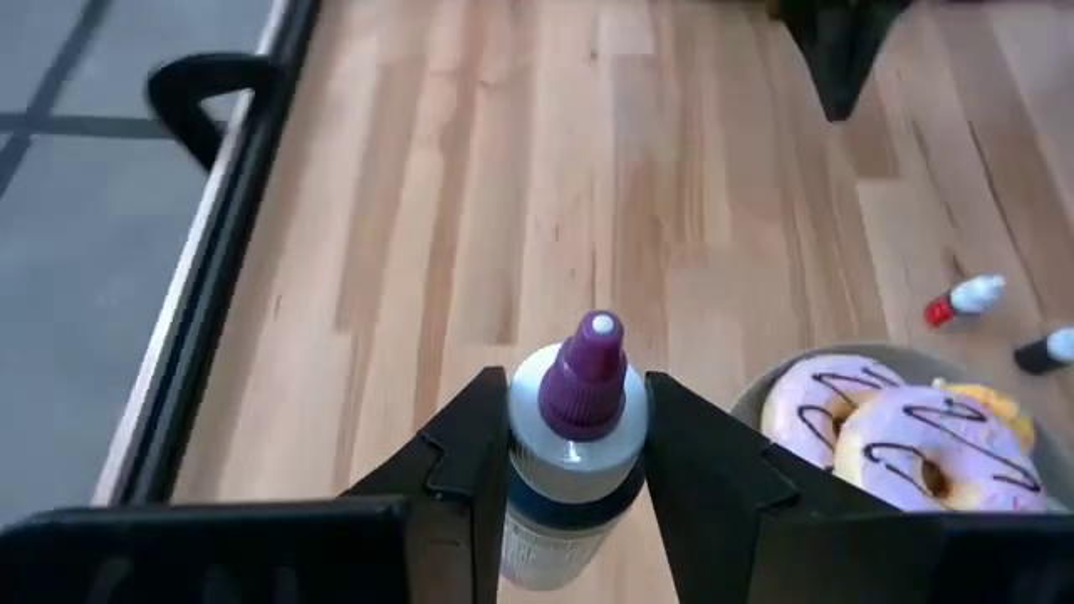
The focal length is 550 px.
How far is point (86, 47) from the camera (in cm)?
167.3
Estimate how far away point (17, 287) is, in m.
1.324
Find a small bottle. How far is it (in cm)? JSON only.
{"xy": [975, 294], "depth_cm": 29.0}
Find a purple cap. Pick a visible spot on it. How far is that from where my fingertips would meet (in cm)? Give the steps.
Where the fingertips would meet: at (591, 401), depth ~ 11.0 cm
Purple cap: at (579, 395), depth ~ 8.6 cm
Forward = object depth - fingertip depth = 8.6 - 11.0 = -2.4 cm
Right of the fingertips ~ -0.4 cm
Down from the fingertips ~ -0.5 cm
Total distance = sqrt(forward**2 + right**2 + down**2) = sqrt((-2.4)**2 + (-0.4)**2 + (-0.5)**2) = 2.5 cm
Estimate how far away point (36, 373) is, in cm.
123.2
